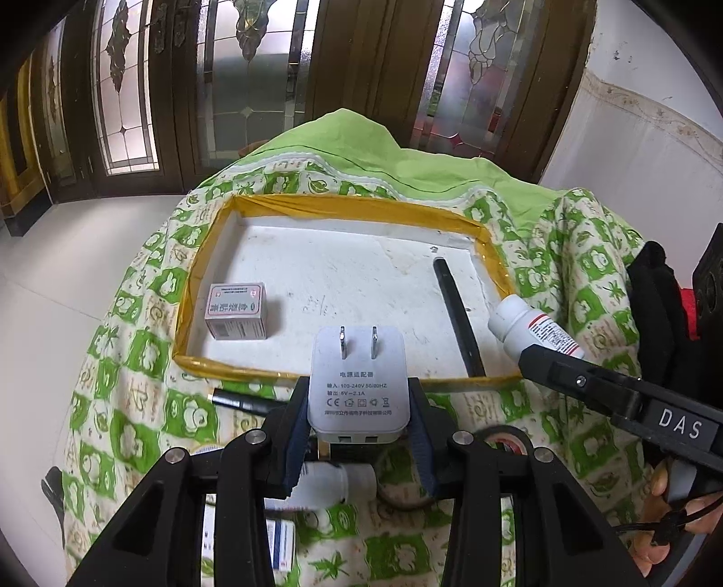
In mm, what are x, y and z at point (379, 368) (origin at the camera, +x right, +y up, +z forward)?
(9, -23, 112)

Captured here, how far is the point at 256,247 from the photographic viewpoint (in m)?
0.279

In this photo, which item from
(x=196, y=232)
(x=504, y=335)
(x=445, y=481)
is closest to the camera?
(x=445, y=481)

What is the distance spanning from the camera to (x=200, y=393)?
0.183 m

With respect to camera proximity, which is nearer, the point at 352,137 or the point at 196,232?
the point at 196,232

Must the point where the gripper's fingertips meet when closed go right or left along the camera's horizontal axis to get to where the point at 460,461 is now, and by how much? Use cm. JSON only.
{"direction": "right", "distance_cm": 3.1}

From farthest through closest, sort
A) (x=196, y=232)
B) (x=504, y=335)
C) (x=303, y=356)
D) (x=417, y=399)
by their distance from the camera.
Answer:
(x=196, y=232) > (x=303, y=356) > (x=504, y=335) > (x=417, y=399)

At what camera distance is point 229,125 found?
90.1 centimetres

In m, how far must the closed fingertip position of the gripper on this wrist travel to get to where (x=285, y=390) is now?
0.094

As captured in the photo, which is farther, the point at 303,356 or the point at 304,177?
the point at 304,177

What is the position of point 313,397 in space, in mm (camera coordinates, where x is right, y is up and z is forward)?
(-17, -34, 104)

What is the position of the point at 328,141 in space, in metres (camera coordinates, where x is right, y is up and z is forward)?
(-0.040, 0.230, 0.323)

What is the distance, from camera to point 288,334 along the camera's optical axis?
230 mm

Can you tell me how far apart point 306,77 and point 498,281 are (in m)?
1.012

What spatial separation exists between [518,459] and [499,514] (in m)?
0.027

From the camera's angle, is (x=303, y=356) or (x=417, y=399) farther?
(x=303, y=356)

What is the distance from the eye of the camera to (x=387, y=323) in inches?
10.00

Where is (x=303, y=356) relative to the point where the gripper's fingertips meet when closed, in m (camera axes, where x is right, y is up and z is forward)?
(-0.044, -0.002, 0.092)

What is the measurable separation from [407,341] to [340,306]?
0.070 metres

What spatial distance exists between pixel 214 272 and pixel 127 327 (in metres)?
0.102

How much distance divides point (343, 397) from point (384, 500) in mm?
124

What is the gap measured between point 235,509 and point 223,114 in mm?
1318

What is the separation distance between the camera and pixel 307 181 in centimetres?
30.1

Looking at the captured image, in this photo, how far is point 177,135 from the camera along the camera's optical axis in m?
0.898

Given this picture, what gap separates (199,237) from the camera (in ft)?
0.885

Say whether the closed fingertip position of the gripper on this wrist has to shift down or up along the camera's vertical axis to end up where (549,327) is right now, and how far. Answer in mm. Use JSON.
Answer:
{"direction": "up", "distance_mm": 26}

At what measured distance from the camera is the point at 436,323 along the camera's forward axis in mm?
262
